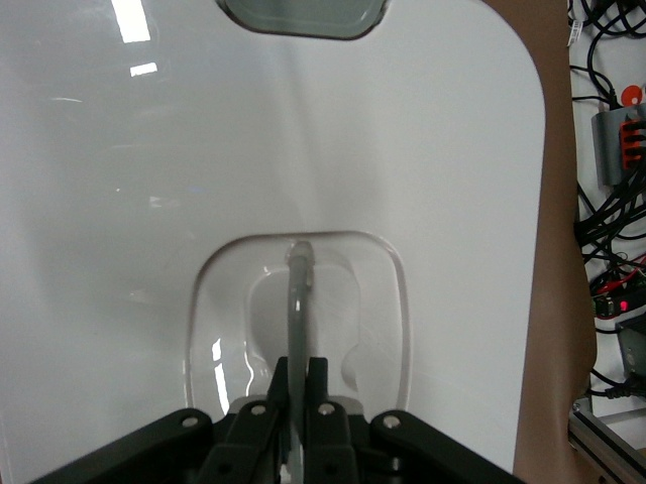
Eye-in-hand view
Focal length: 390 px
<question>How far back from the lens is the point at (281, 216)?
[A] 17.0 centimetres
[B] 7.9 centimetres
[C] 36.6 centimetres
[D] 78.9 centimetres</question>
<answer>A</answer>
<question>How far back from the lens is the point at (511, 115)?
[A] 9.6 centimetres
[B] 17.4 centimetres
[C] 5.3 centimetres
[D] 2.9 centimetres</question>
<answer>B</answer>
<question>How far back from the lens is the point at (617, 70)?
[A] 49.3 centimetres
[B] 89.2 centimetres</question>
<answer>A</answer>
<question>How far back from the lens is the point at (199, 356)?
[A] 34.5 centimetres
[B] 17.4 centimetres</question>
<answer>B</answer>
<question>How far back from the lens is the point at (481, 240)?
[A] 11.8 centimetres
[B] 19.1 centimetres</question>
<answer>B</answer>
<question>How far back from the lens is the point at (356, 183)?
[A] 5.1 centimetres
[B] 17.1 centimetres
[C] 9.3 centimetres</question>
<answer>B</answer>
